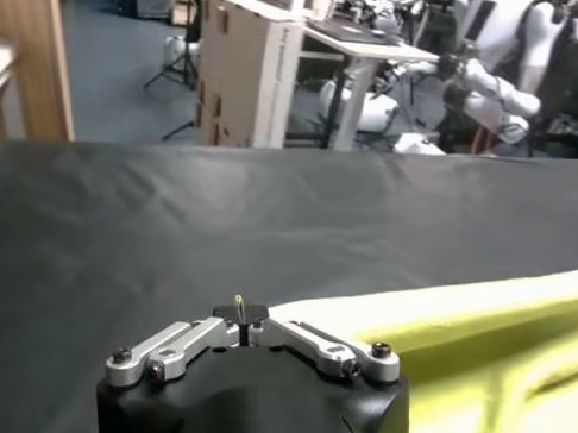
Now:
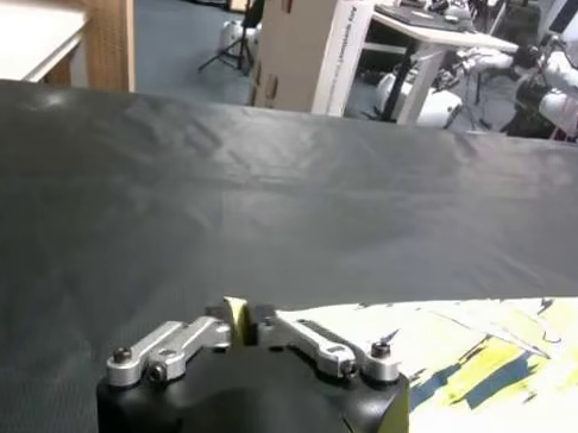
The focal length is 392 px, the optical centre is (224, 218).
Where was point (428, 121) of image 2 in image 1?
[370, 124]
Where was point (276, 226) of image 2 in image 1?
[213, 281]
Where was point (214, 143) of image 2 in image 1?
[147, 191]
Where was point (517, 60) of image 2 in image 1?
[441, 67]
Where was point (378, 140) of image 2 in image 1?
[313, 171]
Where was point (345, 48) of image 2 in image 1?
[281, 67]
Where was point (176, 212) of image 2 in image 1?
[108, 278]
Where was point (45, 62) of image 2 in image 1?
out of view
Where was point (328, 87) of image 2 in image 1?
[269, 106]
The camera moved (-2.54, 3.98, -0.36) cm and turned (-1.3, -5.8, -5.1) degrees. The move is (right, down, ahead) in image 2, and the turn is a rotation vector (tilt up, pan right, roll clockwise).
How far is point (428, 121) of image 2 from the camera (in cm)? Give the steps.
Match in image 1: (370, 124)
Lens distortion: small
Corrected for the turn = (370, 124) rotated by (1.3, 5.8, 5.1) degrees = (427, 126)
Parallax in y = 126 - 121 = 5 px, too small to triangulate
Depth by eye ≈ 265.7 cm
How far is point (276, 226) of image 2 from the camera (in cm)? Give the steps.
Match in image 1: (213, 281)
Lens distortion: small
Corrected for the turn = (213, 281) rotated by (1.3, 5.8, 5.1) degrees = (247, 273)
Parallax in y = 273 - 226 = 47 px
Pixels from centre = 273 - 218 = 55 px
Depth = (focal length * move down - pixels from centre * move ahead) / parallax = (392 * 3.98 - 55 * (-0.36)) / 47 = (1560.16 - (-19.8)) / 47 = 1579.96 / 47 = 33.6 cm
